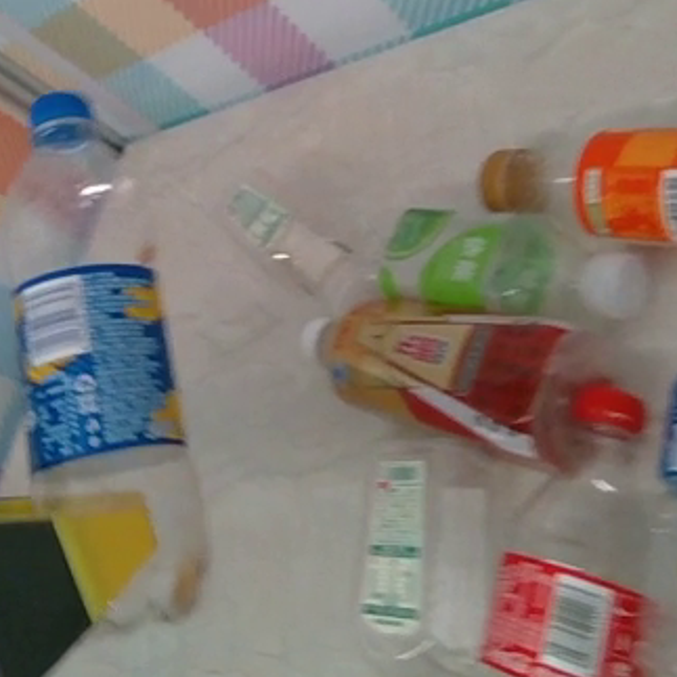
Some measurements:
### If the bottle at (105, 418) were moved slightly rightward in the frame, would it get farther from the red label at (562, 631) in the image?
(A) no
(B) yes
A

### If I drag the bottle at (105, 418) straight toward the white label at (395, 554), which way does it move in the image, right or left?
(A) left
(B) right
B

### Cutting the photo along a vertical line between the white label at (395, 554) and the red label at (562, 631), which half, left or right, would the red label at (562, 631) end up in?
(A) left
(B) right
B

### Treating the picture as a map oriented with north at the top, which is further south: the bottle at (105, 418) or the red label at (562, 631)?
(A) the red label
(B) the bottle
A

### Suppose you tipped the photo onto its side so its top edge faced right. Which of the red label at (562, 631) or the bottle at (105, 418) would sit nearer the left edge?
(A) the red label
(B) the bottle
A

